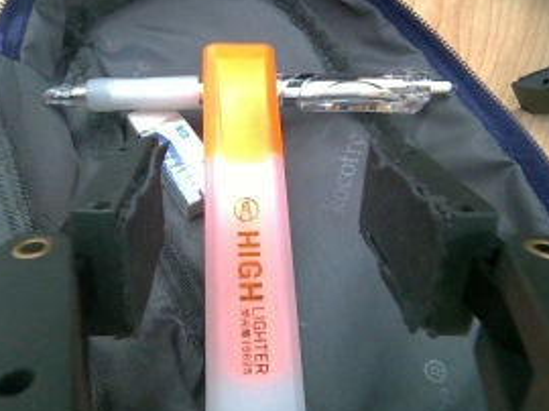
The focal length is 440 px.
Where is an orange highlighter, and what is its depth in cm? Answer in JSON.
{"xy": [255, 389], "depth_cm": 10.9}
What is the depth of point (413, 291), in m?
0.085
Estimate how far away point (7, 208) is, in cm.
12.1
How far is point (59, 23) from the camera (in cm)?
17.2
